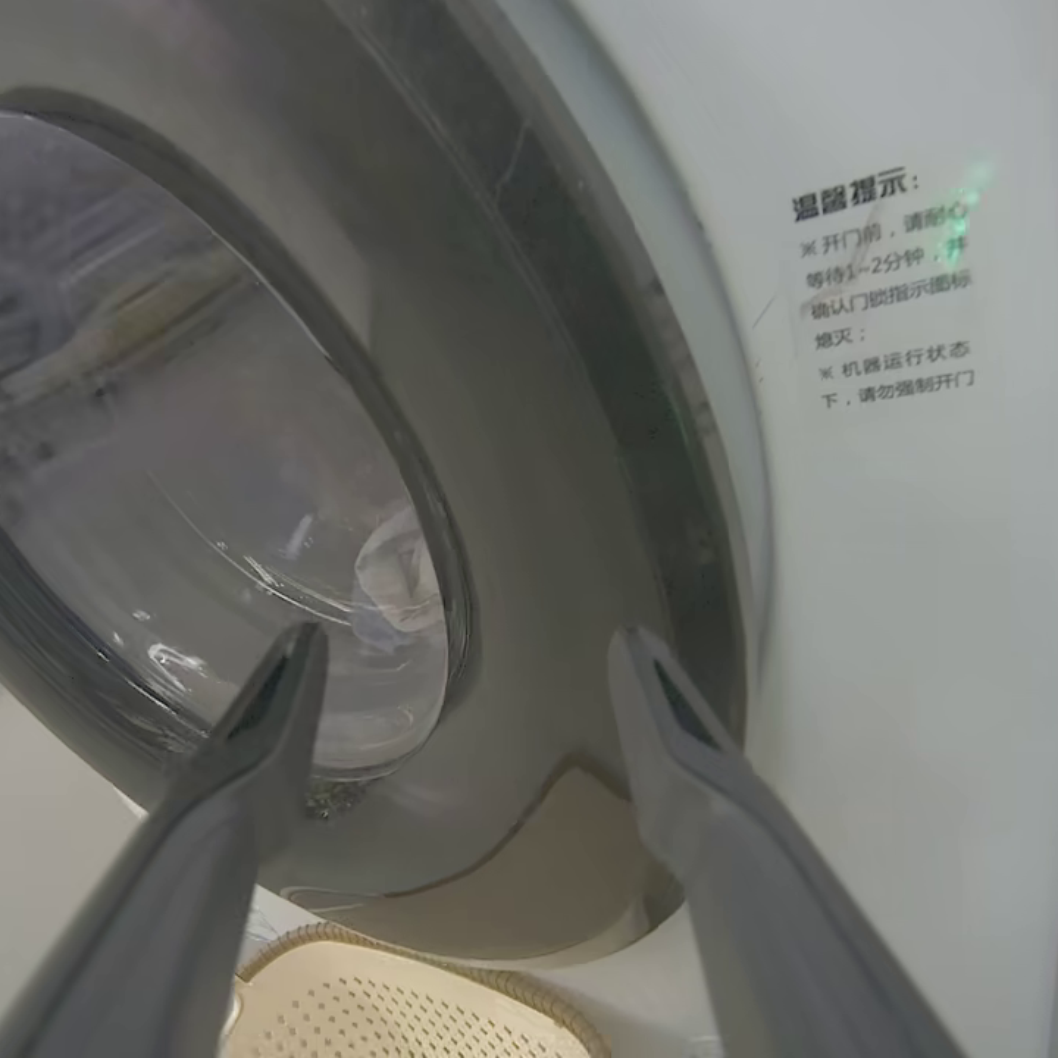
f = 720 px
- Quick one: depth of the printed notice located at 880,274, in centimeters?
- around 12.0 cm
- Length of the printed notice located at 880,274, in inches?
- around 1.6 in
